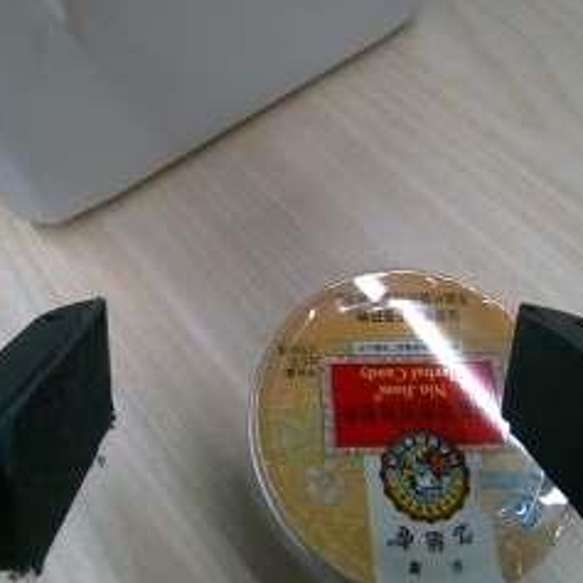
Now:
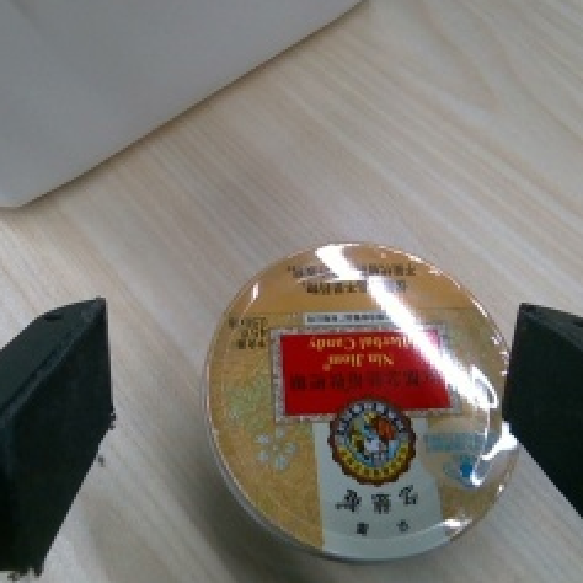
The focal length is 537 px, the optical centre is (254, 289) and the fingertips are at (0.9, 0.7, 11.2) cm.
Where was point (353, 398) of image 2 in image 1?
[405, 431]
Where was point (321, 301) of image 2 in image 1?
[371, 329]
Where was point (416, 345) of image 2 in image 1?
[469, 377]
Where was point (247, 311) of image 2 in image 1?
[296, 338]
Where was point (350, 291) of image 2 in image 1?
[401, 320]
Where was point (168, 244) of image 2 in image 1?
[212, 265]
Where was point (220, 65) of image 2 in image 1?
[265, 85]
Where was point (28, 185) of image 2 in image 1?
[69, 202]
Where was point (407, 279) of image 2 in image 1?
[459, 308]
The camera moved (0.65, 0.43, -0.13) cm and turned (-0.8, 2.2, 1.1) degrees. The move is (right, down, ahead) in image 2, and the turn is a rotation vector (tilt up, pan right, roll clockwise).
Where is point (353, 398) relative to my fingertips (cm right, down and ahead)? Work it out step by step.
Match in image 1: (405, 431)
Lens distortion: small
With the camera's turn undone = (405, 431) rotated by (0.8, -2.2, -1.1) degrees = (385, 419)
Parallax in x = 385 − 353 = 32 px
Pixels from centre = 385 − 254 = 131 px
Depth = (focal length × move right − pixels from centre × move ahead) / parallax = (537 × 0.65 − 131 × (-0.13)) / 32 = (349.05 − (-17.03)) / 32 = 366.08 / 32 = 11.4 cm
Right of the camera = (x − centre x) × depth / focal length = (353 − 254) × 11.4 / 537 = 2.1 cm
Down from the camera = (y − centre y) × depth / focal length = (398 − 289) × 11.4 / 537 = 2.3 cm
From the fingertips = (right, down, depth) − fingertips = (2.1, 2.3, 11.4) − (0.9, 0.7, 11.2) = (1.2, 1.6, 0.2) cm
Between the fingers? maybe
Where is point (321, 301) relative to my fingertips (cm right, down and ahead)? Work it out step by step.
Match in image 1: (371, 329)
Lens distortion: small
With the camera's turn undone = (371, 329) rotated by (0.8, -2.2, -1.1) degrees = (350, 319)
Parallax in x = 350 − 321 = 29 px
Pixels from centre = 350 − 254 = 96 px
Depth = (focal length × move right − pixels from centre × move ahead) / parallax = (537 × 0.65 − 96 × (-0.13)) / 29 = (349.05 − (-12.48)) / 29 = 361.53 / 29 = 12.5 cm
Right of the camera = (x − centre x) × depth / focal length = (321 − 254) × 12.5 / 537 = 1.6 cm
Down from the camera = (y − centre y) × depth / focal length = (301 − 289) × 12.5 / 537 = 0.3 cm
From the fingertips = (right, down, depth) − fingertips = (1.6, 0.3, 12.5) − (0.9, 0.7, 11.2) = (0.7, -0.4, 1.3) cm
Between the fingers? maybe
